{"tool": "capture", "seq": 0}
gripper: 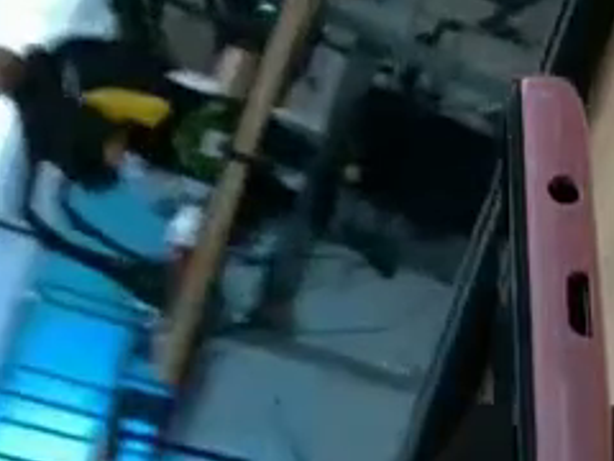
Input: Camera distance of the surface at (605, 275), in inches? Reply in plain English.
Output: Around 11.3 inches.
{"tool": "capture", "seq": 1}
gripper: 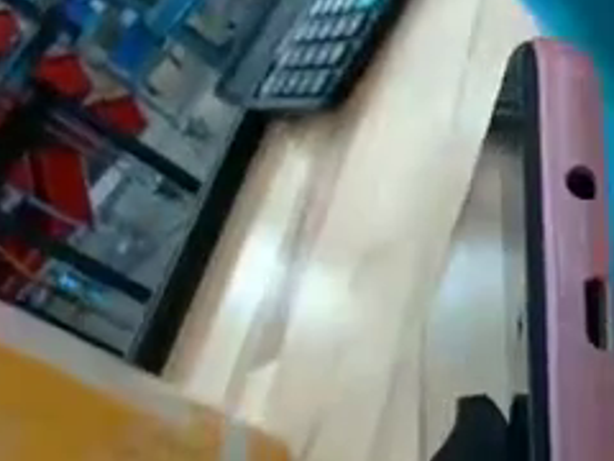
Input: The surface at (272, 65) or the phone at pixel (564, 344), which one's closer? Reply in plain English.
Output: The phone at pixel (564, 344) is closer to the camera.
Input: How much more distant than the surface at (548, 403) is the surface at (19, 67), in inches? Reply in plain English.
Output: The gap is 133.8 inches.
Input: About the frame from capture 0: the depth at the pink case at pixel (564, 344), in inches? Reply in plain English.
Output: Roughly 3.3 inches from the viewpoint.
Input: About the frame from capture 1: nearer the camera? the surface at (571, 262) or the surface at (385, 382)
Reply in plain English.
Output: The surface at (571, 262), by the look of it.
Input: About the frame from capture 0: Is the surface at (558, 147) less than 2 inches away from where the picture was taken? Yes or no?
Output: No.
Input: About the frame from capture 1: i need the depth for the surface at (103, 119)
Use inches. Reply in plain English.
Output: The depth is 152.2 inches.
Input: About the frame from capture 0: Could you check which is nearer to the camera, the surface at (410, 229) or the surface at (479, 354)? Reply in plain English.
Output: The surface at (479, 354) sits closer.
